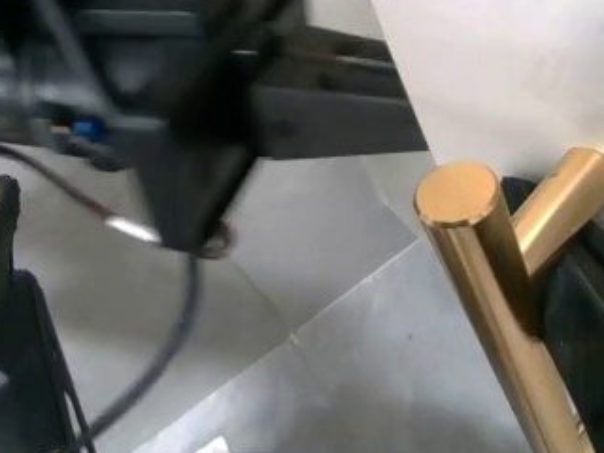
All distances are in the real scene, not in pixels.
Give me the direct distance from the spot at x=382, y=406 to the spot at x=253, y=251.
About 25.7 cm.
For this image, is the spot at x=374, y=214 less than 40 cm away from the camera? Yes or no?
No.
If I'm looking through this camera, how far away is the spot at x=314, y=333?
About 91.0 cm.
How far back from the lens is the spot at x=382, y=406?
About 81.0 cm.
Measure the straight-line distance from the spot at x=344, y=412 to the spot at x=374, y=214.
About 26.3 cm.
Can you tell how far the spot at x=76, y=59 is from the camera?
About 19.2 cm.
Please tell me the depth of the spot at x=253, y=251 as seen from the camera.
About 77.1 cm.
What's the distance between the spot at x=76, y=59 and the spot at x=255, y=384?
About 77.3 cm.
